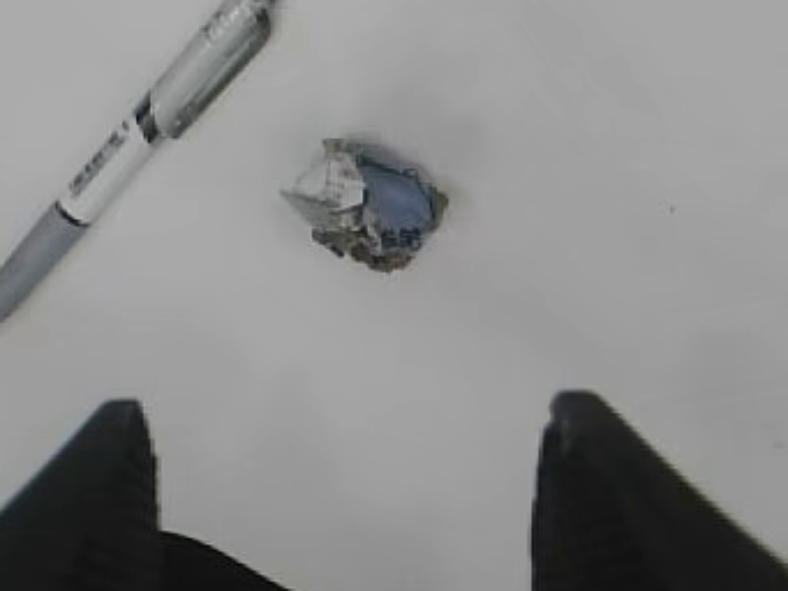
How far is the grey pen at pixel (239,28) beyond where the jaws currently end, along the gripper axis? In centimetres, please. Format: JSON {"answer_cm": 19.5}
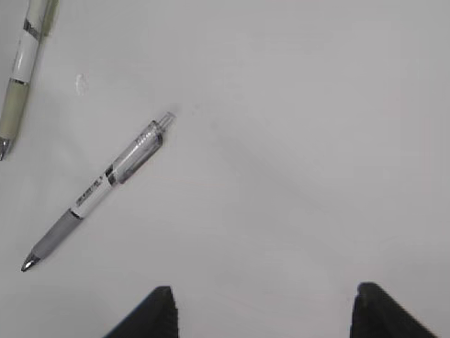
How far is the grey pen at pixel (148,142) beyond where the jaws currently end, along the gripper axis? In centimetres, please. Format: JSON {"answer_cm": 20.3}
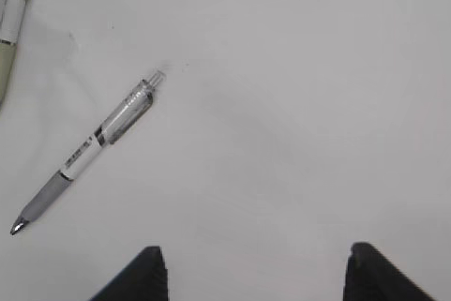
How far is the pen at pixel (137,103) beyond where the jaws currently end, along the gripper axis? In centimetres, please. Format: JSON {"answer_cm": 20.3}
